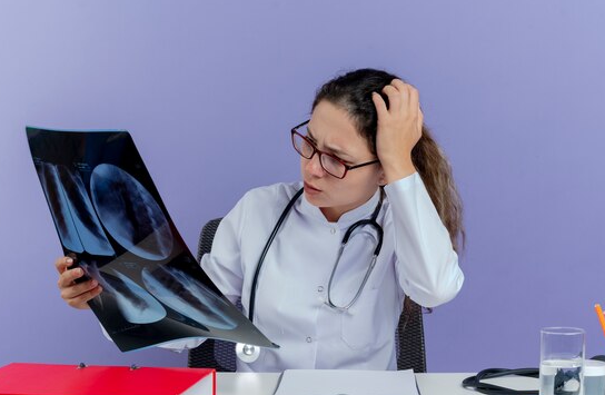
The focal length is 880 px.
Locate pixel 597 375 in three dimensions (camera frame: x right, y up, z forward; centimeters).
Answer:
(45, -27, 134)

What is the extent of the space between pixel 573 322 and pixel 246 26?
1.20 metres

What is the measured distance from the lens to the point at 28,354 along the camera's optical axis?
7.78 feet

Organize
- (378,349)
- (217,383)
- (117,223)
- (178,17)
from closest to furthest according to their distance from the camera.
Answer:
(117,223) < (217,383) < (378,349) < (178,17)

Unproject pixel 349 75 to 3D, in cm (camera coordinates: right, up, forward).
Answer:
(10, 25, 179)

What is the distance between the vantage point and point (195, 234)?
2361mm

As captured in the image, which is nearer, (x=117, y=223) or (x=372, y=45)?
(x=117, y=223)

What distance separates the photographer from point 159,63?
2338mm

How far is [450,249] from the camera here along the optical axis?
1.65m

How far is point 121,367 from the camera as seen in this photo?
141 centimetres

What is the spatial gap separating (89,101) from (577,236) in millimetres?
1369

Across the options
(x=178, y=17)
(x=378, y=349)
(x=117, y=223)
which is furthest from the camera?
(x=178, y=17)

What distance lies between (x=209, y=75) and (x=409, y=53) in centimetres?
54

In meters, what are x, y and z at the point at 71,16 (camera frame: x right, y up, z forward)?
(-0.61, 0.48, 2.33)

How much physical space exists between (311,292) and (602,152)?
3.46 ft

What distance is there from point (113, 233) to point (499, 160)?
4.56 feet

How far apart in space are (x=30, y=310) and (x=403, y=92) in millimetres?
1251

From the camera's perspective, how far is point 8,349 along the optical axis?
2.38 meters

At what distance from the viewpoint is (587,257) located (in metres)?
2.40

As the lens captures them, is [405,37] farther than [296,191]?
Yes

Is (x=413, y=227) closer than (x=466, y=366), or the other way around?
(x=413, y=227)

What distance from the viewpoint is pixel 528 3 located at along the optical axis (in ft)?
7.74

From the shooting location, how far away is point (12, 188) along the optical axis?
7.70ft
